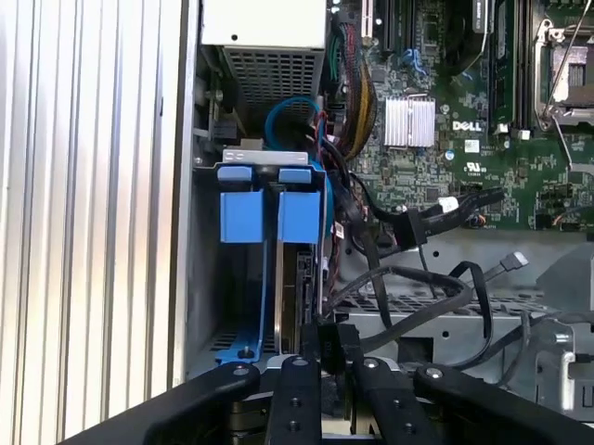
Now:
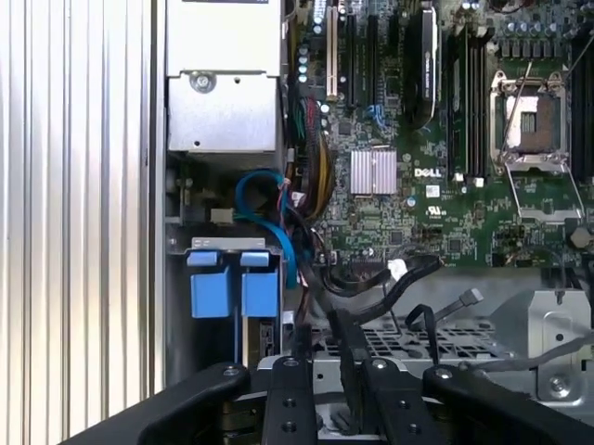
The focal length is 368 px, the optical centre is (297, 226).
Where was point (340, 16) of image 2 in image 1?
out of view
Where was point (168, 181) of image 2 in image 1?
[197, 90]
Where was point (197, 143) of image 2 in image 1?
[234, 37]
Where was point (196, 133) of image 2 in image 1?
[233, 26]
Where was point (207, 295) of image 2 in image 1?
[238, 216]
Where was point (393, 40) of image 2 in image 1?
out of view
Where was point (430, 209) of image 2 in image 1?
[468, 165]
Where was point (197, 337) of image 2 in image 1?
[216, 286]
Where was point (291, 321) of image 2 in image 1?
[326, 268]
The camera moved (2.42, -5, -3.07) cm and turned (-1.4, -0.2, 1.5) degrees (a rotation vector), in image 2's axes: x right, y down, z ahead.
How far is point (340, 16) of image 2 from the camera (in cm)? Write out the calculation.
Same point in image 1: out of view, so can't triangulate
Depth by eye ≈ 35.0 cm
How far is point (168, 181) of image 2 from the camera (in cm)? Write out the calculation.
Same point in image 1: (197, 90)
Lens distortion: small
Corrected for the turn = (197, 90) rotated by (1.4, 0.2, -1.5) degrees = (194, 83)
Disparity in y = 83 - 181 = -98 px
Pixels from centre = 83 - 226 = -143 px
Depth = (focal length * move down - pixels from centre * move ahead) / disparity = (368 * (-5) - (-143) * (-3.07)) / (-98) = (-1840 - 439.01) / (-98) = -2279.01 / (-98) = 23.3 cm
